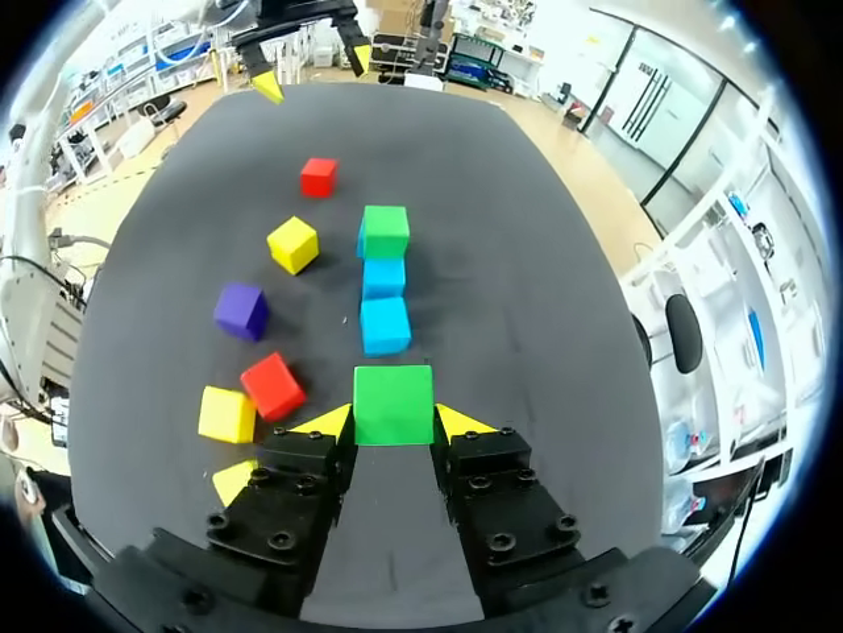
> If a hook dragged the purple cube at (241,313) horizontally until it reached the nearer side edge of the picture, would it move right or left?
Left.
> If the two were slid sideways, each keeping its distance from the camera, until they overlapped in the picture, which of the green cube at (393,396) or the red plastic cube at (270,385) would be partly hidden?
The red plastic cube.
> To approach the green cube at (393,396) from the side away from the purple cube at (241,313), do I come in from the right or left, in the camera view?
Right.
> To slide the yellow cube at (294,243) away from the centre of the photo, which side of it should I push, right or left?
Right.
